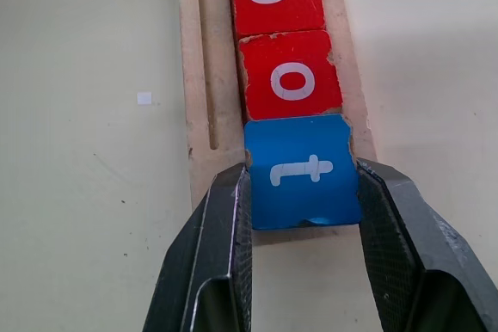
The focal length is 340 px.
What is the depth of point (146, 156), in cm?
11.5
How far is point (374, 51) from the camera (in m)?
0.126
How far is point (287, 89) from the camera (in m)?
0.111
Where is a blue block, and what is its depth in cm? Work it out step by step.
Location: (301, 163)
Endpoints: (297, 118), (307, 224)
Size in pixels = √((307 - 297)² + (224 - 118)²) = 106 px
Actual size ≈ 3.1 cm
Depth = focal length × actual size / size in pixels = 340 × 3.1 / 106 = 9.9 cm
